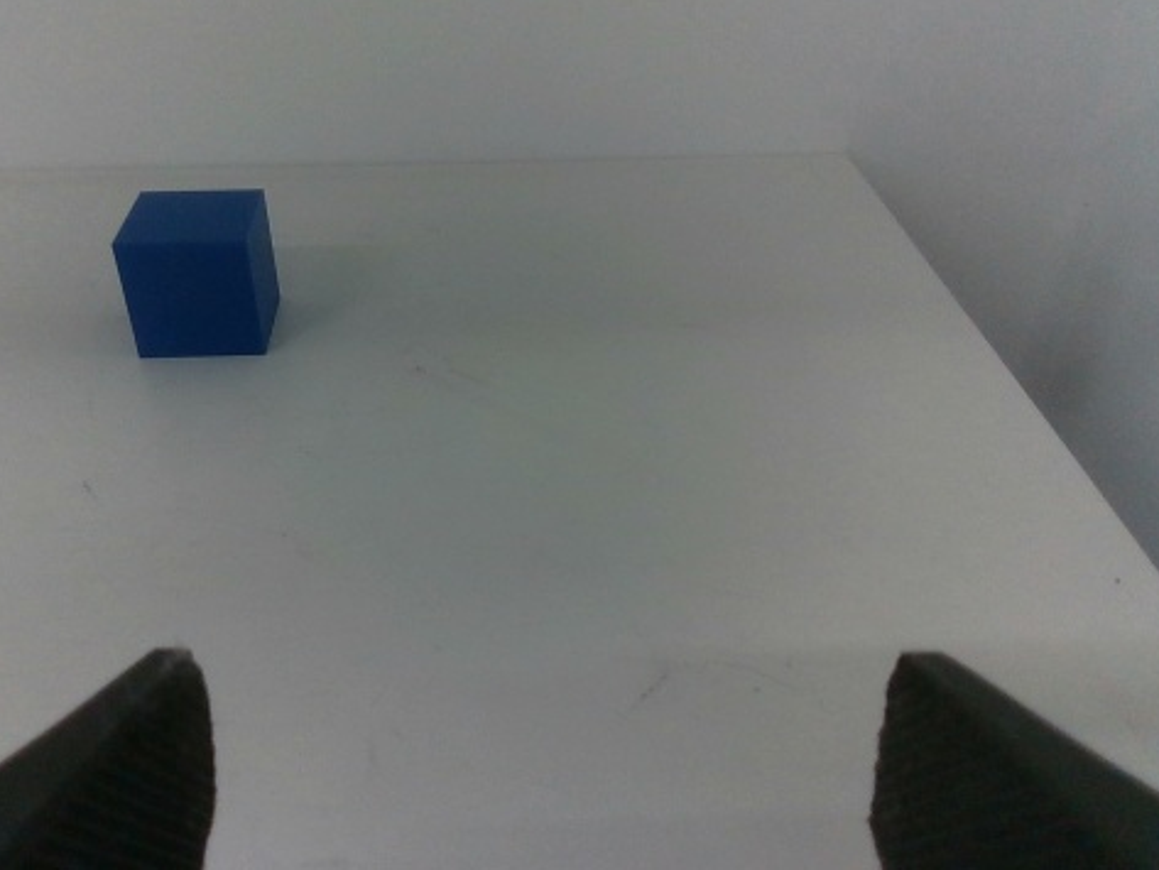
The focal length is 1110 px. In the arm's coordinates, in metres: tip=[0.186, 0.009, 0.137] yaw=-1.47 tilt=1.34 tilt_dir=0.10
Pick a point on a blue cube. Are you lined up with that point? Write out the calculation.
Blue cube: at (192, 243)
Going straight down, the gripper lands: below the image
Offset right in the image ≈ -0.123 m
Offset up in the image ≈ 0.311 m
Image right, in the arm's axes = (cos(yaw), sin(yaw)) = (cos(-1.47), sin(-1.47)) = (0.101, -0.995)
Image up, in the arm's axes = (-sin(yaw), cos(yaw)) = (0.995, 0.101)
Move = offset right × image right + offset up × image up = -0.123 × (0.101, -0.995) + 0.311 × (0.995, 0.101) = (0.297, 0.154) m
New position = tip + move = (0.186, 0.009) + (0.297, 0.154) = (0.483, 0.163) m
Length of the move = √(0.297² + 0.154²) = 0.335 m
Lined up (within 0.02 m)? 0.335 ≥ 0.02, so no
